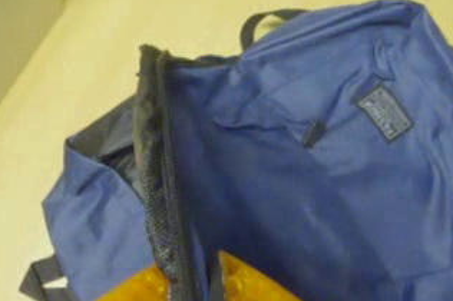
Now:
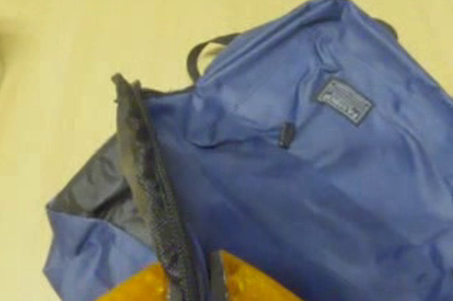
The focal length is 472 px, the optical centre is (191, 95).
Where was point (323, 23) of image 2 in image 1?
[390, 26]
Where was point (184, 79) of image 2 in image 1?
[234, 46]
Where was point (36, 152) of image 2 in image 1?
[68, 96]
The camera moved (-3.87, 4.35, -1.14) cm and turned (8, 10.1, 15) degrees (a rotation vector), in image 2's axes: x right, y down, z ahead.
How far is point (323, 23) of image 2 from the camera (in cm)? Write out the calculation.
Same point in image 1: (390, 26)
Lens distortion: too large to triangulate
Depth ≈ 42.3 cm
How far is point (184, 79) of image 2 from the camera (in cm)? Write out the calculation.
Same point in image 1: (234, 46)
Lens distortion: too large to triangulate
Depth ≈ 49.0 cm
